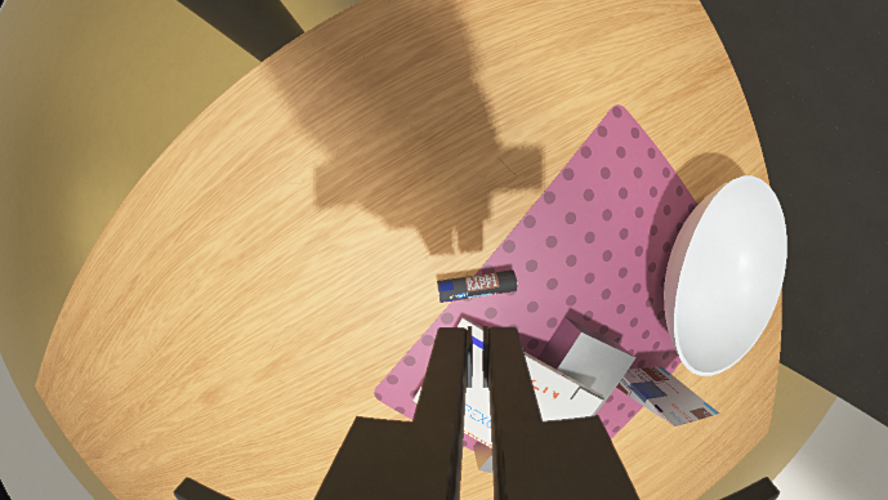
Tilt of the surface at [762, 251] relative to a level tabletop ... 56°
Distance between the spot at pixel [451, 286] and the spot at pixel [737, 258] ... 27 cm
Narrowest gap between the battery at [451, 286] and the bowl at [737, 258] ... 11 cm
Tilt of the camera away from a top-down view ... 12°
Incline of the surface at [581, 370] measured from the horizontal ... 0°
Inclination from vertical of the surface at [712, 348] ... 32°
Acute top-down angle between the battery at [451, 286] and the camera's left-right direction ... 7°
